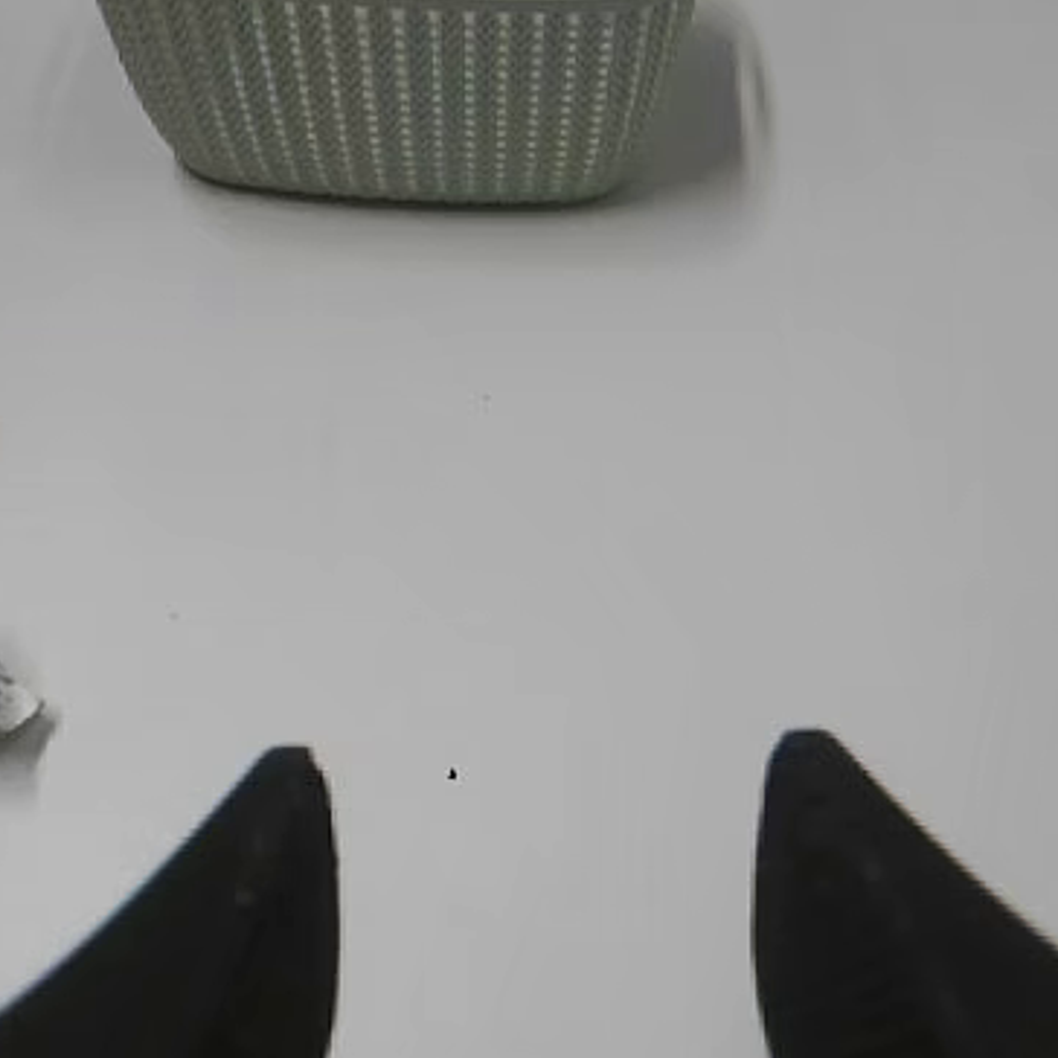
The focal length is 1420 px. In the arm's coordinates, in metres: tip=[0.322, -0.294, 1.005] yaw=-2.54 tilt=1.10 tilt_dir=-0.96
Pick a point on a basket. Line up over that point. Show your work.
Basket: at (402, 65)
Where the gripper would land: below the image
Offset right in the image ≈ -0.043 m
Offset up in the image ≈ 0.349 m
Image right, in the arm's axes = (cos(yaw), sin(yaw)) = (cos(-2.54), sin(-2.54)) = (-0.824, -0.566)
Image up, in the arm's axes = (-sin(yaw), cos(yaw)) = (0.566, -0.824)
Move = offset right × image right + offset up × image up = -0.043 × (-0.824, -0.566) + 0.349 × (0.566, -0.824) = (0.233, -0.263) m
Target = tip + move = (0.322, -0.294) + (0.233, -0.263) = (0.555, -0.557) m
Distance to move = √(0.233² + (-0.263)²) = 0.351 m
Already lined up (within 0.02 m)? 0.351 ≥ 0.02, so no
